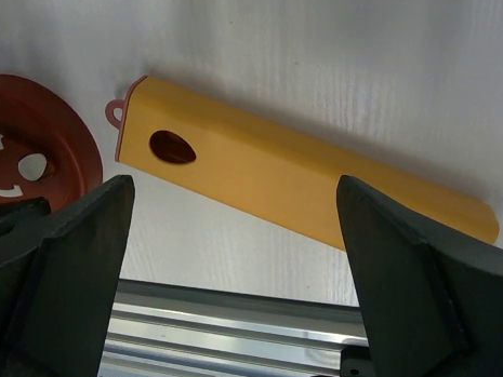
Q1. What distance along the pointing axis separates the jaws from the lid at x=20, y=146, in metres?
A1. 0.08 m

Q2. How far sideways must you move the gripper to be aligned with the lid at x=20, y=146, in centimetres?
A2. 14 cm to the left

